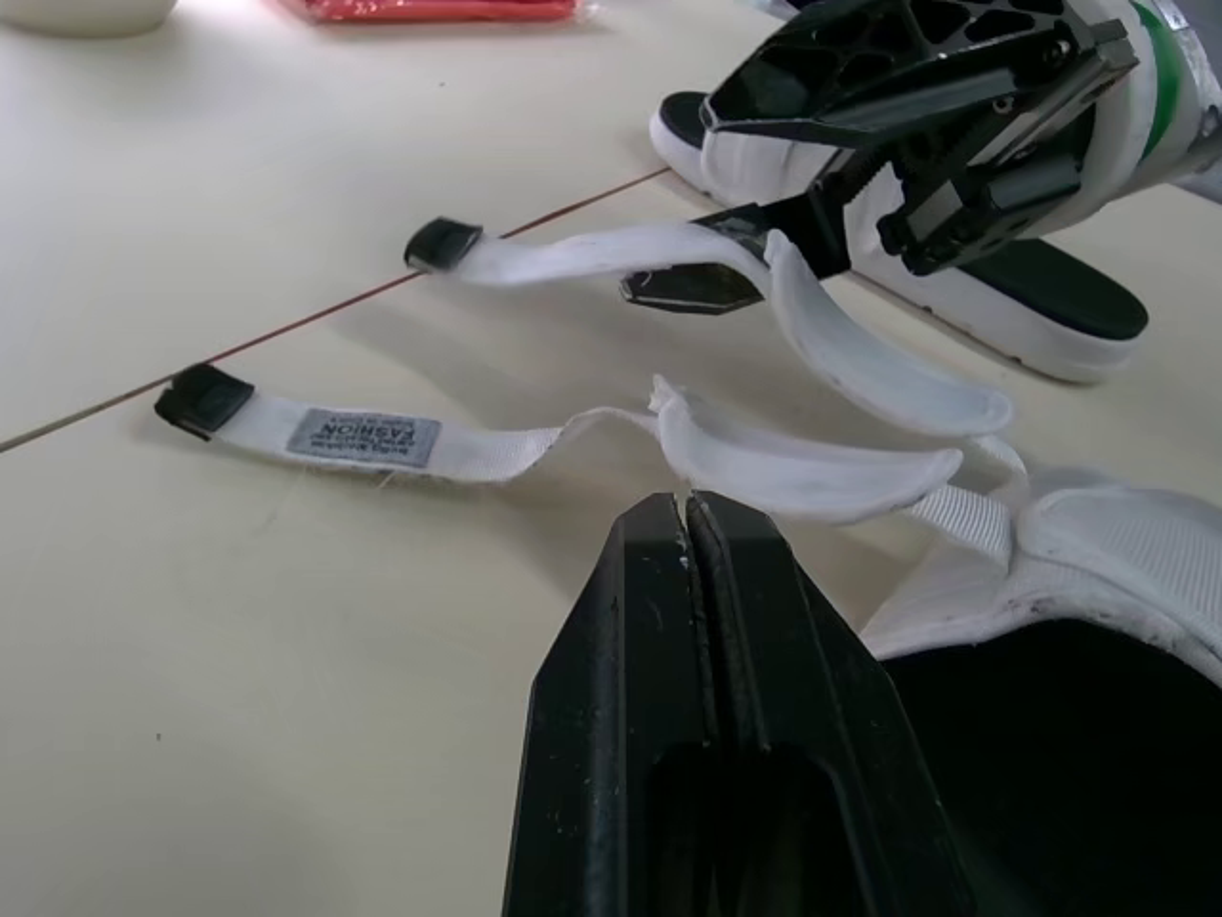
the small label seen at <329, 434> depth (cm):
19.7
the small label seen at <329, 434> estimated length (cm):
3.5
